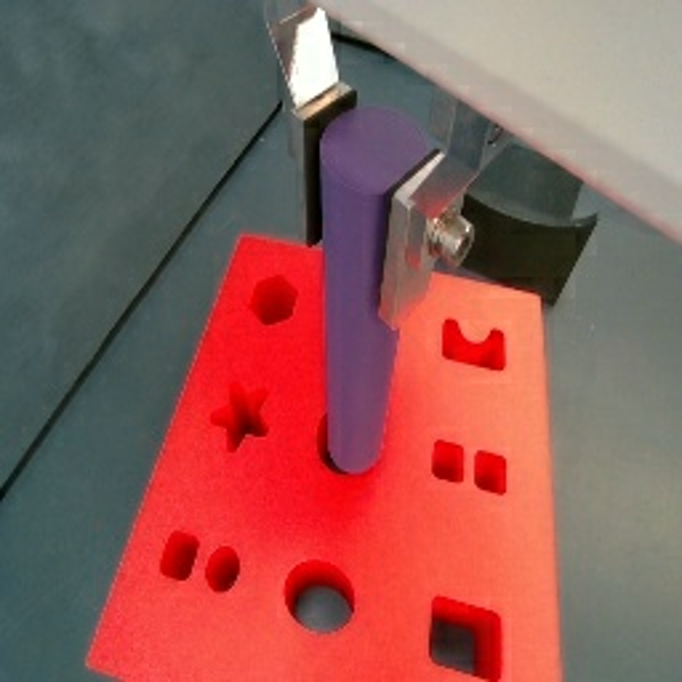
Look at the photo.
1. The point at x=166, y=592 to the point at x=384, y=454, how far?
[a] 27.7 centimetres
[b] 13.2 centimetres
b
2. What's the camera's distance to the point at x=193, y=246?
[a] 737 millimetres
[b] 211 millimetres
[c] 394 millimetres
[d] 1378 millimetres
c
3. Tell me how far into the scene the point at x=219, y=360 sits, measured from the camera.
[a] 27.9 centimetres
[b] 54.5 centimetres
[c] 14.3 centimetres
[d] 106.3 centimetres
a
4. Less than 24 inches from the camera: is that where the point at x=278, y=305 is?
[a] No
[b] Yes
b
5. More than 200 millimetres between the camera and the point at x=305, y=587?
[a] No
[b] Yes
b
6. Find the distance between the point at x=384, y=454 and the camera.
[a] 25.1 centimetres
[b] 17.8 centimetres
a
